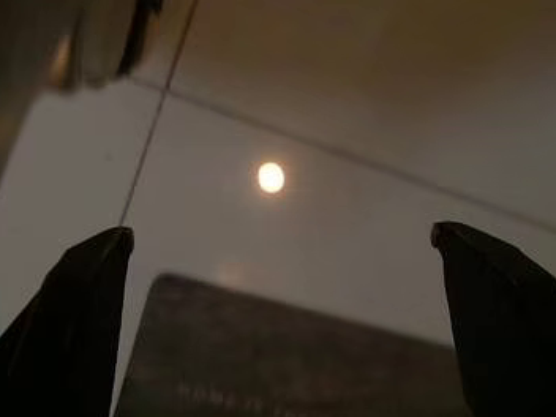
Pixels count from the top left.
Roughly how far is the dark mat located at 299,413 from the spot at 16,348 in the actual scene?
0.793 m
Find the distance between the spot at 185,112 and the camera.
0.635 m
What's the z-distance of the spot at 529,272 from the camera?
0.091 m
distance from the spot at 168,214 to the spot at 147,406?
0.281 m
